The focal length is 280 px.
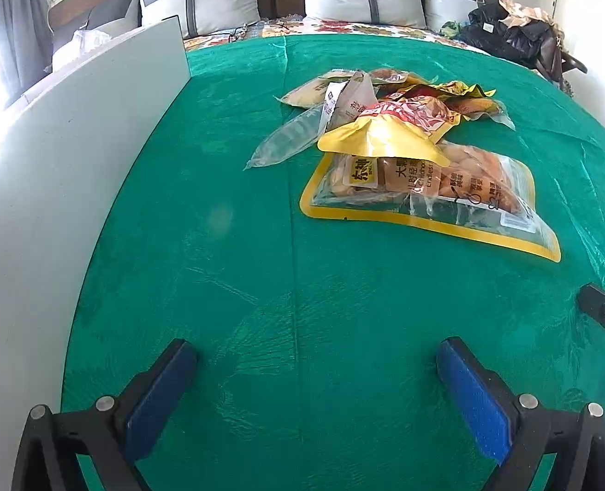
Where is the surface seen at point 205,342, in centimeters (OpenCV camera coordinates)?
(-4.3, 4.2, 11.5)

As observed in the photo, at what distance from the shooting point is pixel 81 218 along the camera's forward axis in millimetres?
138

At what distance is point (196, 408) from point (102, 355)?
61 millimetres

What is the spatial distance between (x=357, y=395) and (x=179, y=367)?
7.0cm

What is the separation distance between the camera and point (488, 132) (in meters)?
0.21

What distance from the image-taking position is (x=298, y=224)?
0.495ft

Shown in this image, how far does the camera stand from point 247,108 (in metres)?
0.24

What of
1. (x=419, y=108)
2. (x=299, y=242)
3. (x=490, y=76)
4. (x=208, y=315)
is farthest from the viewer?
(x=490, y=76)

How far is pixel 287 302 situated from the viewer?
4.91 inches

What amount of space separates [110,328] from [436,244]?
0.18 metres

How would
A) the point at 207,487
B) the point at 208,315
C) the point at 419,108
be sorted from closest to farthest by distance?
1. the point at 207,487
2. the point at 208,315
3. the point at 419,108

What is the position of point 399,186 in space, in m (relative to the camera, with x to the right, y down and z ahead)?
(0.051, -0.032, 0.144)

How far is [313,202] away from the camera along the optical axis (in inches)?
5.92

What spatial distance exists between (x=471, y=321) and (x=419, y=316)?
0.03 meters

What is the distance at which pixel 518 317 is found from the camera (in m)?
0.11

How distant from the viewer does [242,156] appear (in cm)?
19.2

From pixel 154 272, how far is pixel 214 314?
0.150ft

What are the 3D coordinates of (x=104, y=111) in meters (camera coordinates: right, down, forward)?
(-0.146, -0.100, 0.154)

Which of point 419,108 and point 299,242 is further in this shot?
point 419,108

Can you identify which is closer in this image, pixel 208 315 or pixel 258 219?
pixel 208 315

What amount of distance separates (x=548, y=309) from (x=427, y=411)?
9.4cm

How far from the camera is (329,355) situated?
109mm

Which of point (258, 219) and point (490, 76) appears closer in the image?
point (258, 219)
